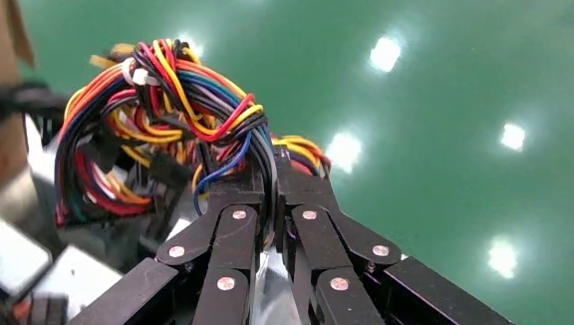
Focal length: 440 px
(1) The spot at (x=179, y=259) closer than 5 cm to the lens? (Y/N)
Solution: N
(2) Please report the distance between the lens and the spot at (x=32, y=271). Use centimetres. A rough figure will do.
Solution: ~27 cm
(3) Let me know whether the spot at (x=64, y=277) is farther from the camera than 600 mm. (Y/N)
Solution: N
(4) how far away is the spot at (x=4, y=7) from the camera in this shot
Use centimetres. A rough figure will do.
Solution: ~34 cm
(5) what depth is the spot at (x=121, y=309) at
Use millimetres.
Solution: ~81 mm
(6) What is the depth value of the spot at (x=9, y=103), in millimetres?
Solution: ~295 mm
